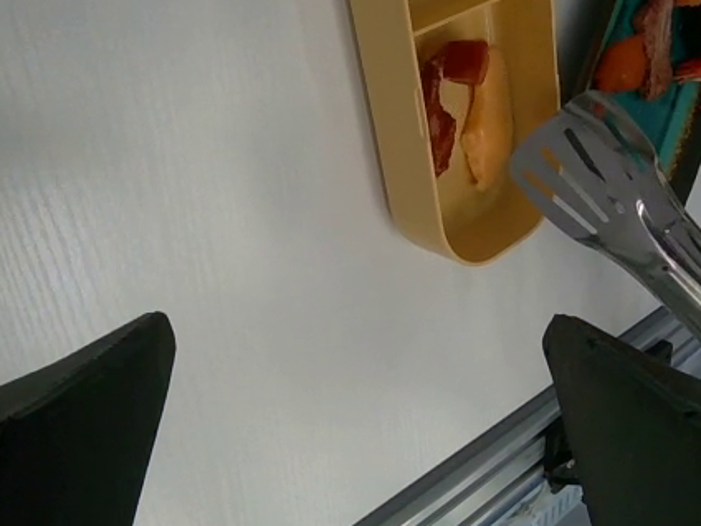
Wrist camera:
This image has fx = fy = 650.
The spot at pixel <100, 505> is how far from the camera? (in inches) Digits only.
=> 4.4
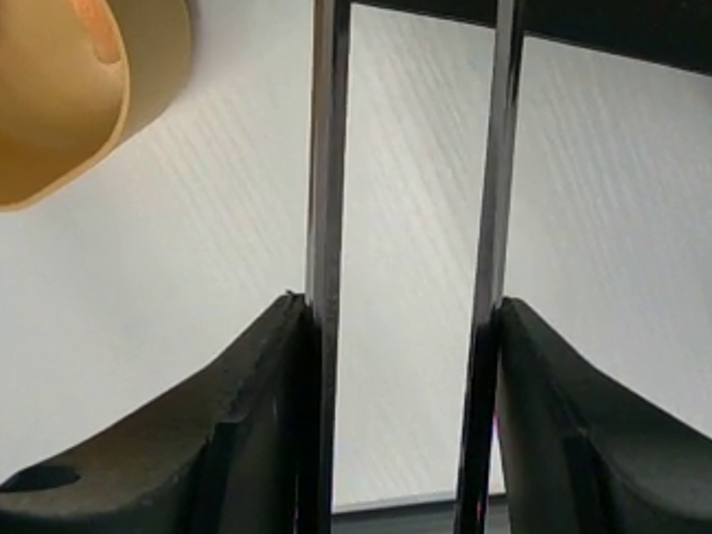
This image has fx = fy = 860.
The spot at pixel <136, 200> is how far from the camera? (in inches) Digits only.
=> 12.0
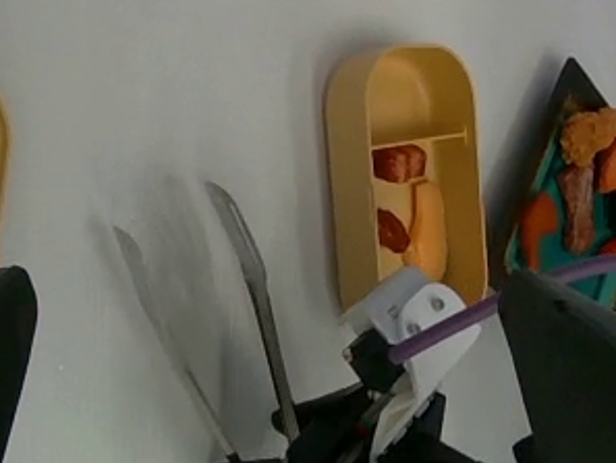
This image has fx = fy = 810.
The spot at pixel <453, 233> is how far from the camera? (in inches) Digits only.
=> 22.0
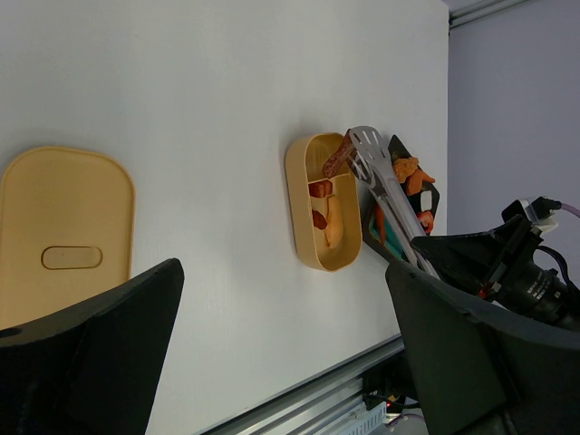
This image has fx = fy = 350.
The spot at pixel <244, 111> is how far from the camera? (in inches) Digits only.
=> 16.8
